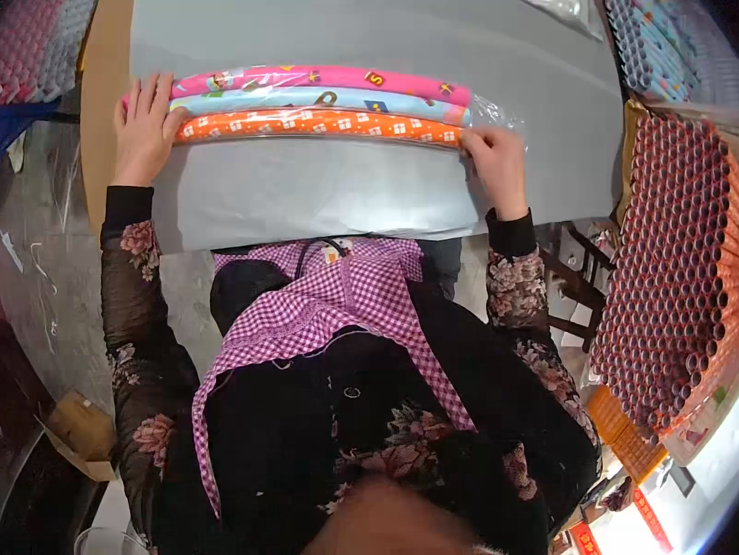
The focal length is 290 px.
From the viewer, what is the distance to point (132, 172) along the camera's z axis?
0.23 m

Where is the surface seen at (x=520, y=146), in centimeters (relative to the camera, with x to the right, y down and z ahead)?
(17.9, -15.3, 27.6)

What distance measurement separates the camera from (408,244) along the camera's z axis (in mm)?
434

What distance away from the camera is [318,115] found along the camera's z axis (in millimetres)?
285

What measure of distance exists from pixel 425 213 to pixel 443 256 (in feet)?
0.41

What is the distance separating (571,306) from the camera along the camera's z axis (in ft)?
3.52

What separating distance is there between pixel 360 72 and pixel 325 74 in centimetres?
4.1

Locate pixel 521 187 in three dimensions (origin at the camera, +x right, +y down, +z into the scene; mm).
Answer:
(176, -103, 283)

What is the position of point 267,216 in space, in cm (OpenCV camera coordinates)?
(-13.5, -8.1, 35.6)

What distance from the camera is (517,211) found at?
0.29 metres

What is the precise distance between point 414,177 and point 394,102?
10.7 cm

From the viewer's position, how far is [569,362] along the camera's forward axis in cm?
136.5

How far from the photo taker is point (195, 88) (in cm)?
23.6

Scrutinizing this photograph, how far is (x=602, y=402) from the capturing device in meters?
1.22

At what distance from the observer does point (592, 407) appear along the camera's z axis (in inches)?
50.32

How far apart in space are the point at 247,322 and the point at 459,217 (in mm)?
326
